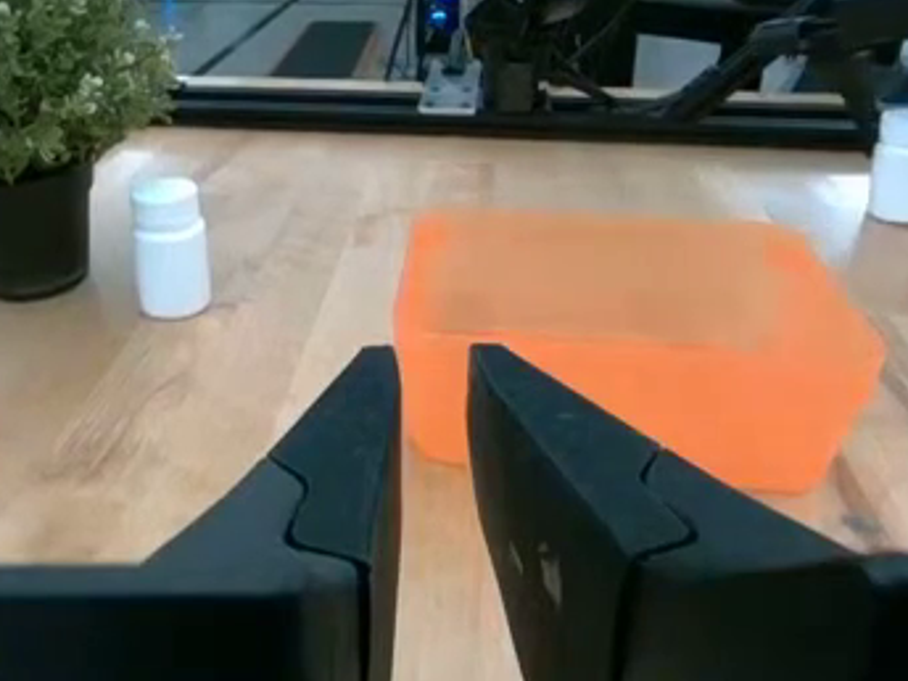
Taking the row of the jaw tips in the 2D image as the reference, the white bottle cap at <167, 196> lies above it.
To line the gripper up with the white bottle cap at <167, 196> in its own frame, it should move 105 millimetres to the left and 82 millimetres down.
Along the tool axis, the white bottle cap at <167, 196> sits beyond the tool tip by 324 millimetres.
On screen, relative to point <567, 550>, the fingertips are higher.
